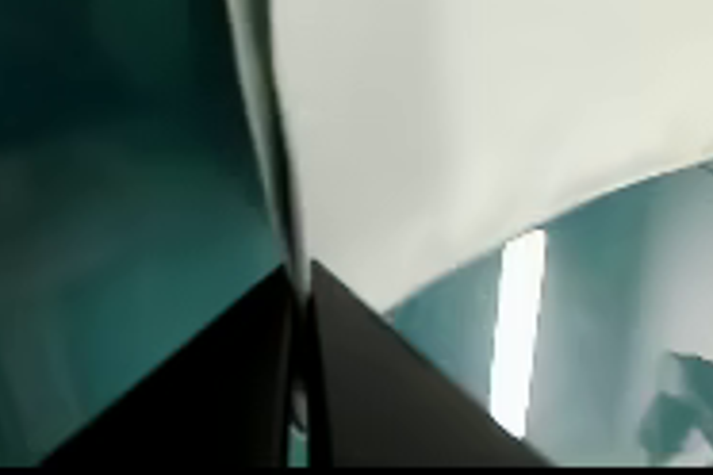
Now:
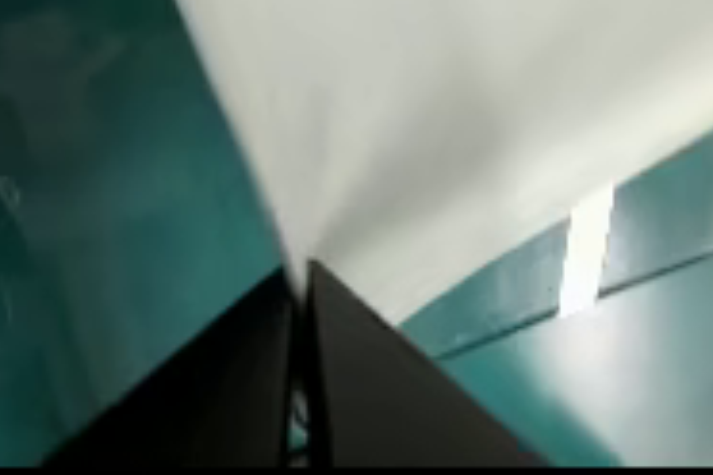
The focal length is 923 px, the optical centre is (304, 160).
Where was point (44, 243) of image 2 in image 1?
out of view
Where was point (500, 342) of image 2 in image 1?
out of view
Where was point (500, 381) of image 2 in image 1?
out of view
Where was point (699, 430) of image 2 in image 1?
out of view
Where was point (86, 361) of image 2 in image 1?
out of view
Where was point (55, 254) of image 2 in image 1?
out of view
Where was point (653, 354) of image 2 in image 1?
out of view
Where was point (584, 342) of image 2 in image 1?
out of view
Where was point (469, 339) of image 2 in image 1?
out of view
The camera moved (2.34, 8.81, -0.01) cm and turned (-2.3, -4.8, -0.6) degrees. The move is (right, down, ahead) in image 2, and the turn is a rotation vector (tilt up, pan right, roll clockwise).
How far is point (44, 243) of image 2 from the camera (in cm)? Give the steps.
Same point in image 1: out of view, so can't triangulate
Depth by eye ~ 26.3 cm
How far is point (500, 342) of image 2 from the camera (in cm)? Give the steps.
Same point in image 1: out of view, so can't triangulate
Depth by eye ~ 35.6 cm
